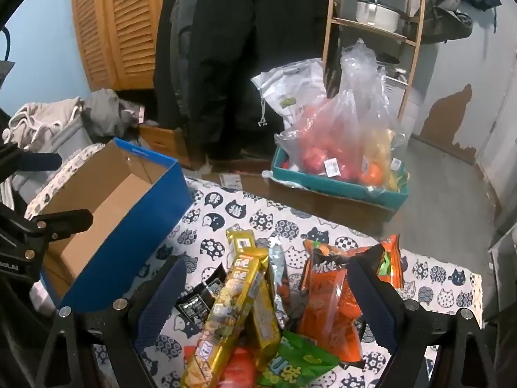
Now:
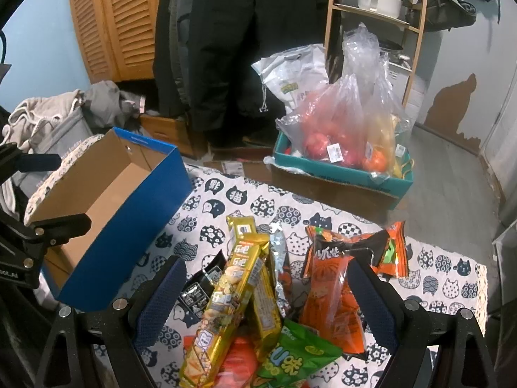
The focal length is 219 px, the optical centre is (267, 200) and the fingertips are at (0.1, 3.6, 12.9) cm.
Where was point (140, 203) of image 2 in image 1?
[141, 215]
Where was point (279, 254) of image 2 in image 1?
[278, 267]
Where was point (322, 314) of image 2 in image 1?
[320, 325]
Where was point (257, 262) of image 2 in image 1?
[257, 275]
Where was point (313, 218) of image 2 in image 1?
[311, 232]
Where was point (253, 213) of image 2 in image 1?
[252, 227]
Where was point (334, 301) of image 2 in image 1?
[331, 312]
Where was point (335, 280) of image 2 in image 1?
[332, 292]
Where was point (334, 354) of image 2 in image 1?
[331, 363]
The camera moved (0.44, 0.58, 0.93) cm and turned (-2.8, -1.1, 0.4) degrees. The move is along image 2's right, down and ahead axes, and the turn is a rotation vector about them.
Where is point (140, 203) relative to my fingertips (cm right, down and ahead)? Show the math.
Match in image 1: (141, 215)
Lens distortion: too large to triangulate
Estimated depth ≈ 28.8 cm
Right of the camera ≈ -19.0 cm
Down from the camera ≈ 0.4 cm
From the fingertips = (right, down, depth) - fingertips = (-19.0, 0.4, 28.8) - (0.1, 3.6, 12.9) = (-19.1, -3.2, 15.9) cm
Between the fingers? no
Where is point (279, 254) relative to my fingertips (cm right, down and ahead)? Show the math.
Match in image 1: (278, 267)
Lens distortion: small
With the camera's turn undone = (278, 267) rotated by (2.8, 1.1, -0.4) degrees = (282, 255)
Shift in x = 282 - 279 = 3 px, too small to triangulate
Estimated depth ≈ 30.6 cm
Right of the camera = (x - centre x) · depth / focal length = (279 - 267) · 30.6 / 219 = 1.7 cm
Down from the camera = (y - centre y) · depth / focal length = (254 - 200) · 30.6 / 219 = 7.5 cm
From the fingertips = (right, down, depth) - fingertips = (1.7, 7.5, 30.6) - (0.1, 3.6, 12.9) = (1.6, 3.9, 17.7) cm
Between the fingers? no
